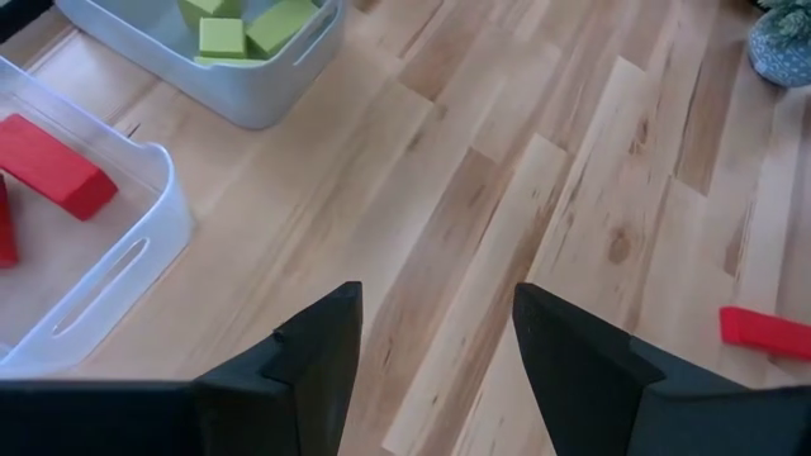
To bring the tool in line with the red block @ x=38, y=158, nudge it left.
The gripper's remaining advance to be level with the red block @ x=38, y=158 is 0.140 m.
